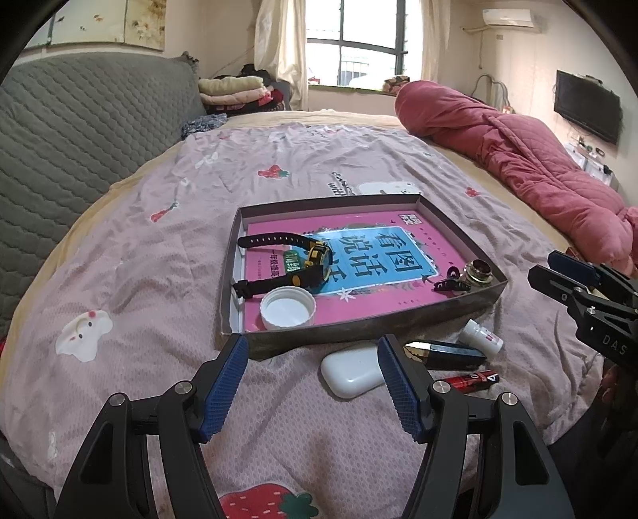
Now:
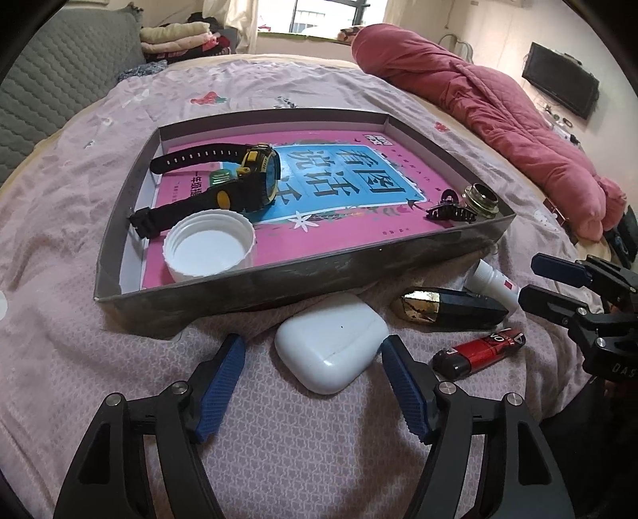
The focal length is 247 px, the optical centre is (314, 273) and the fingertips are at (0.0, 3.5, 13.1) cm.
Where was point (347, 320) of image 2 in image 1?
[366, 357]
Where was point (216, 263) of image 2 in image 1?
[291, 320]
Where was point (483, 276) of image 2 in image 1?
[469, 332]
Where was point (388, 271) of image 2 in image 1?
[398, 329]
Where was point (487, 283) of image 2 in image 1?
[472, 337]
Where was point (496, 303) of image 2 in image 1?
[477, 352]
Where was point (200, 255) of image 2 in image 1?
[281, 314]
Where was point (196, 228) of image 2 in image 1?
[278, 296]
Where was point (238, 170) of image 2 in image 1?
[305, 262]
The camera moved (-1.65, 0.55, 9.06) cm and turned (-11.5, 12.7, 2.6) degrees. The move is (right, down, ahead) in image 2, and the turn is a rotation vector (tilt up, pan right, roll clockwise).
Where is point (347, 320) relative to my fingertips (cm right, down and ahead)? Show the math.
Same point in image 1: (366, 357)
Lens distortion: too large to triangulate
Estimated depth ≈ 12.0 cm
Right of the camera = (x - centre x) * depth / focal length = (347 - 314) * 12.0 / 247 = 1.6 cm
Down from the camera = (y - centre y) * depth / focal length = (320 - 273) * 12.0 / 247 = 2.3 cm
Offset = (right, down, depth) - fingertips = (1.6, 2.3, 12.0) - (0.0, 3.5, 13.1) = (1.6, -1.2, -1.1) cm
Is that point where the fingertips would close? maybe
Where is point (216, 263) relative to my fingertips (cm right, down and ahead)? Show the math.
Same point in image 1: (291, 320)
Lens distortion: too large to triangulate
Estimated depth ≈ 11.4 cm
Right of the camera ≈ -4.8 cm
Down from the camera ≈ -0.5 cm
Offset = (right, down, depth) - fingertips = (-4.8, -0.5, 11.4) - (0.0, 3.5, 13.1) = (-4.8, -4.0, -1.7) cm
Is that point where the fingertips would close? no
